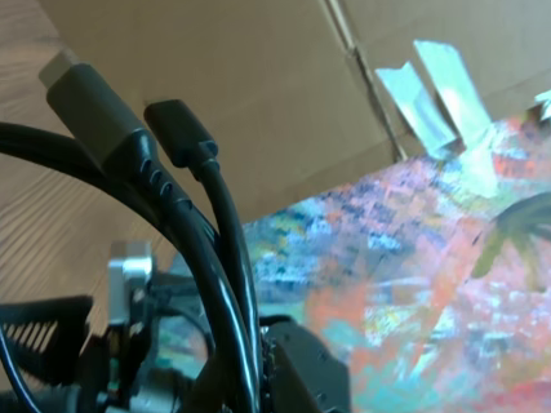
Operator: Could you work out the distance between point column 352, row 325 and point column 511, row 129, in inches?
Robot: Roughly 21.4 inches.
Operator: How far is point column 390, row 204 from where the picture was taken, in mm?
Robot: Maybe 839 millimeters.
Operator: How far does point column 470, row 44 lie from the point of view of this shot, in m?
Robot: Roughly 0.672 meters from the viewpoint.
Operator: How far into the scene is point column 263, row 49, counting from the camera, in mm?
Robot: Maybe 700 millimeters.
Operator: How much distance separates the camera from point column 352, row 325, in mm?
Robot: 1007 millimeters from the camera.
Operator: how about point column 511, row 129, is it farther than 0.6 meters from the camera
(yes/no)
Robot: Yes
